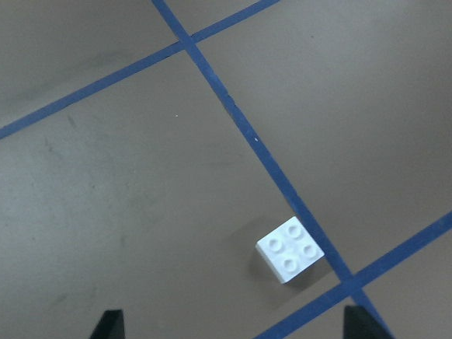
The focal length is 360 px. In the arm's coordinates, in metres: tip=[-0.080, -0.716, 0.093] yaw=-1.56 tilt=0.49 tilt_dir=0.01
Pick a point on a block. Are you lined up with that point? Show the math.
Block: pixel (291, 249)
Where the gripper would land: (224, 321)
Offset right in the picture ≈ 0.045 m
Offset up in the picture ≈ 0.043 m
Picture right, in the arm's axes = (cos(yaw), sin(yaw)) = (cos(-1.56), sin(-1.56)) = (0.011, -1.000)
Picture up, in the arm's axes = (-sin(yaw), cos(yaw)) = (1.000, 0.011)
Move = offset right × picture right + offset up × picture up = 0.045 × (0.011, -1.000) + 0.043 × (1.000, 0.011) = (0.043, -0.045) m
Goal = tip + move = (-0.080, -0.716) + (0.043, -0.045) = (-0.037, -0.761) m
Distance to move = √(0.043² + (-0.045)²) = 0.062 m
Lined up (within 0.02 m)? 0.062 ≥ 0.02, so no
